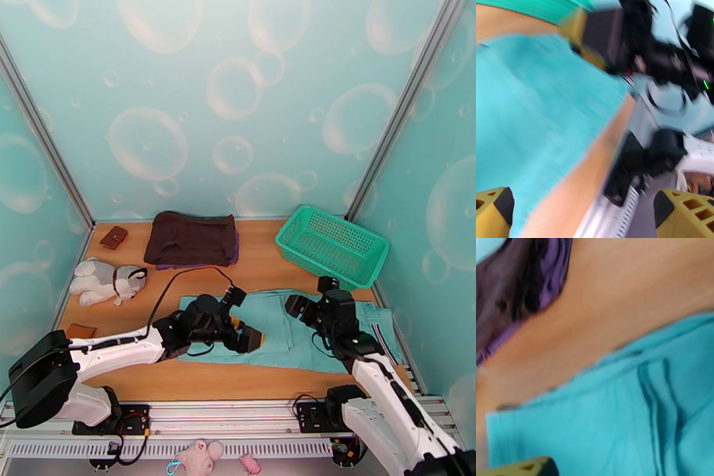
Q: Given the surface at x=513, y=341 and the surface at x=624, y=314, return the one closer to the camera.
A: surface at x=624, y=314
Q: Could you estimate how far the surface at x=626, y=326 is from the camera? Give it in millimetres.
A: 258
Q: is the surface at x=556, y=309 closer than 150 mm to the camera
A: Nope.
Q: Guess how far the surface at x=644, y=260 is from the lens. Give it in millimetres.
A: 265
